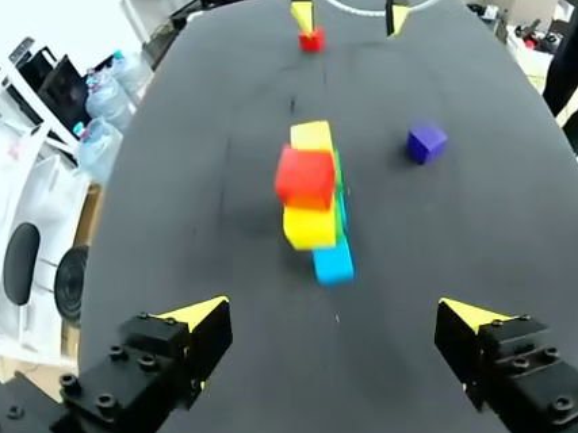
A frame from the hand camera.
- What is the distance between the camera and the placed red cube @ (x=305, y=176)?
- 16.8 cm
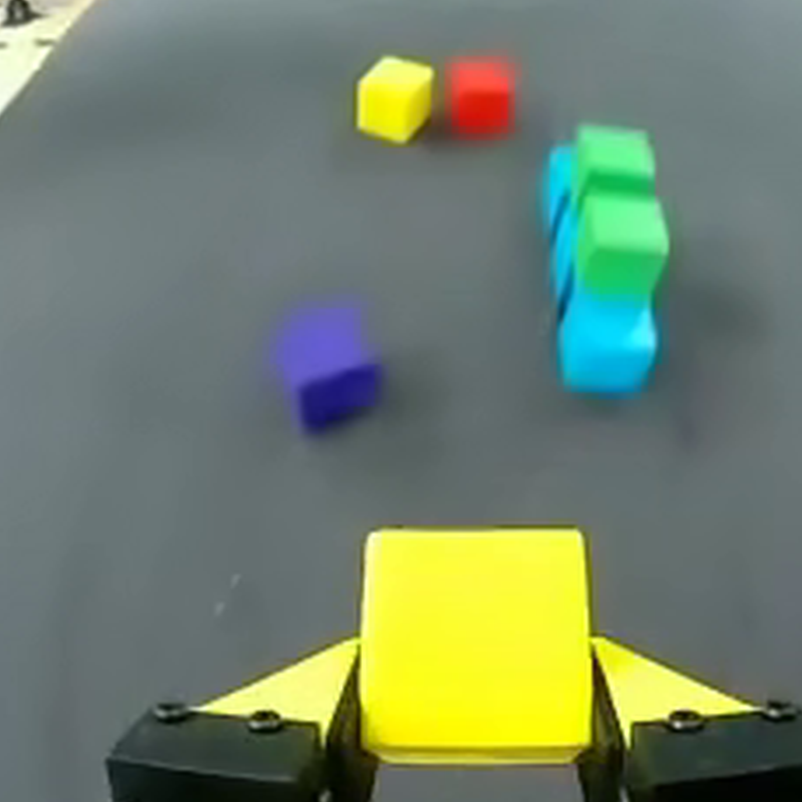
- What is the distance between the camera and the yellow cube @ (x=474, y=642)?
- 9.0 cm
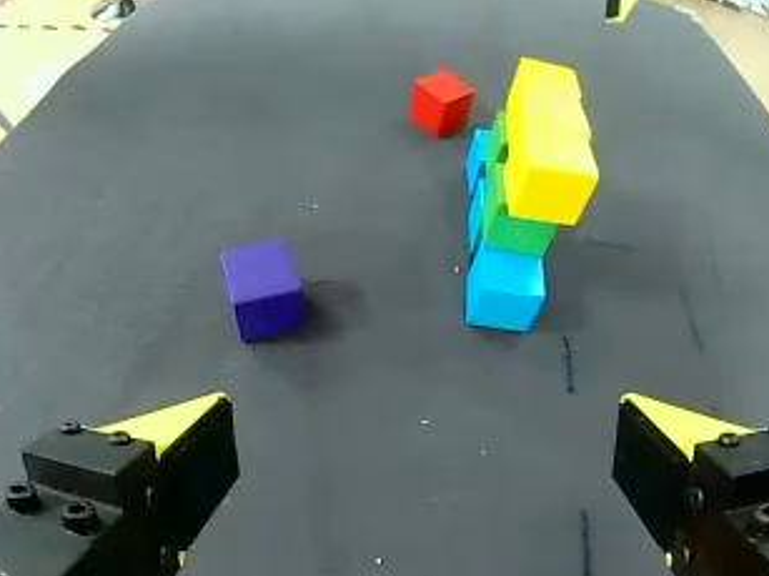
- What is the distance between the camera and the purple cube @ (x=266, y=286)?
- 20.9 cm
